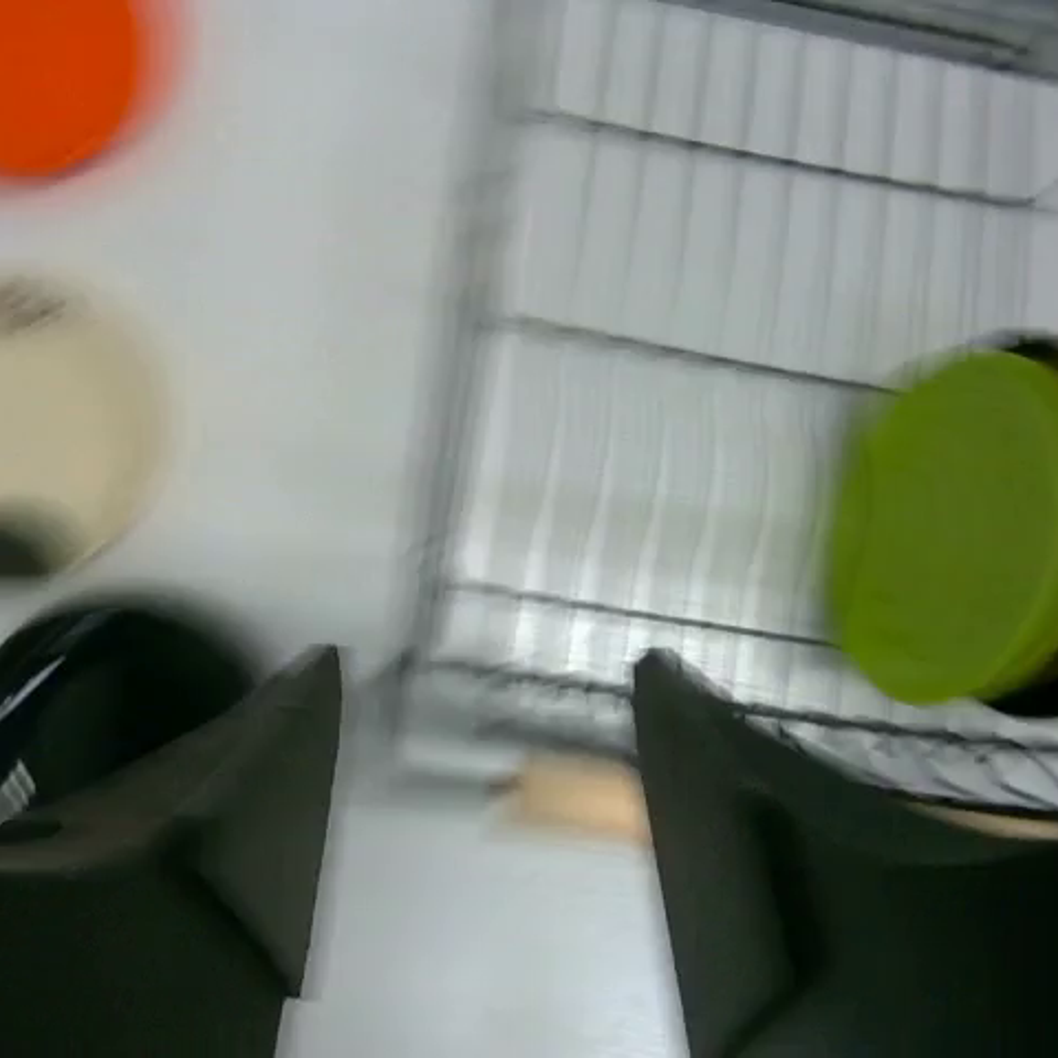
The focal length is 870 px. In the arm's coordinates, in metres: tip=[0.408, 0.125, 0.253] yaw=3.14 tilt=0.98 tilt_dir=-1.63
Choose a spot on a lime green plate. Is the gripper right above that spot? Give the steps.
Lime green plate: at (977, 494)
Spot straight below the gripper: (447, 653)
Error right in the picture ~ 0.205 m
Error up in the picture ~ 0.061 m
Picture right, in the arm's axes = (cos(yaw), sin(yaw)) = (cos(3.14), sin(3.14)) = (-1.000, 0.002)
Picture up, in the arm's axes = (-sin(yaw), cos(yaw)) = (-0.002, -1.000)
Move = error right * picture right + error up * picture up = 0.205 * (-1.000, 0.002) + 0.061 * (-0.002, -1.000) = (-0.205, -0.061) m
New position = tip + move = (0.408, 0.125) + (-0.205, -0.061) = (0.203, 0.064) m
Length of the move = sqrt((-0.205)**2 + (-0.061)**2) = 0.214 m
Lined up (within 0.02 m)? 0.214 >= 0.02, so no
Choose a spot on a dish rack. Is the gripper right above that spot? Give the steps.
Dish rack: at (732, 214)
Spot straight below the gripper: (447, 653)
Error right in the picture ~ 0.148 m
Error up in the picture ~ 0.226 m
Picture right, in the arm's axes = (cos(yaw), sin(yaw)) = (cos(3.14), sin(3.14)) = (-1.000, 0.002)
Picture up, in the arm's axes = (-sin(yaw), cos(yaw)) = (-0.002, -1.000)
Move = error right * picture right + error up * picture up = 0.148 * (-1.000, 0.002) + 0.226 * (-0.002, -1.000) = (-0.148, -0.226) m
New position = tip + move = (0.408, 0.125) + (-0.148, -0.226) = (0.260, -0.101) m
Length of the move = sqrt((-0.148)**2 + (-0.226)**2) = 0.270 m
Lined up (within 0.02 m)? 0.270 >= 0.02, so no
